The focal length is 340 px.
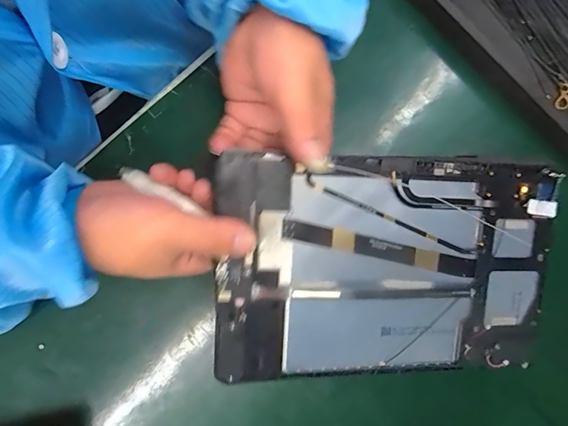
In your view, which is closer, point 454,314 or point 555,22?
point 454,314

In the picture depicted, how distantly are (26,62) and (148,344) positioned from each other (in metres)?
0.210

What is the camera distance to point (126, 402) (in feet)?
0.853

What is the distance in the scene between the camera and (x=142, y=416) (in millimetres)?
261

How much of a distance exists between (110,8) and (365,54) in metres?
0.218

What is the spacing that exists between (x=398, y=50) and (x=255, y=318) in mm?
279

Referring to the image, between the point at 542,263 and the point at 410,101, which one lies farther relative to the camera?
the point at 410,101

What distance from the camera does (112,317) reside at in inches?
10.52

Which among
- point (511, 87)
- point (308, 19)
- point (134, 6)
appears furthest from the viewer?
point (511, 87)

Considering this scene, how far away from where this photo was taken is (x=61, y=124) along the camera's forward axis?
24.0 cm

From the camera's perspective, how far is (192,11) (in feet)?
0.798

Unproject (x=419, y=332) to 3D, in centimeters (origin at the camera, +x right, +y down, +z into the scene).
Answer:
(9.6, 8.5, 25.2)

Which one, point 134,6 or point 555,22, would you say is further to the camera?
point 555,22

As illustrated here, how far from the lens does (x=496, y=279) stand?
10.24 inches

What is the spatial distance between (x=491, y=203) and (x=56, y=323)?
0.333m

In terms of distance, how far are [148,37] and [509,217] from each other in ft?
0.982

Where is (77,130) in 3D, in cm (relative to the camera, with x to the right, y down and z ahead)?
(-16.1, -6.4, 25.9)

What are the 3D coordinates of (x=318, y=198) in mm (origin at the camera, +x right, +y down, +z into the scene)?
(22, -9, 225)

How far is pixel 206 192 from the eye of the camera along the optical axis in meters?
0.225

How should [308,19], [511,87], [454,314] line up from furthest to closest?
[511,87]
[454,314]
[308,19]

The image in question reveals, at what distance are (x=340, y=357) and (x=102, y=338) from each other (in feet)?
0.597

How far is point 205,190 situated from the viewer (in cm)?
22.5

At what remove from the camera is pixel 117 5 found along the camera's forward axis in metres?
0.216
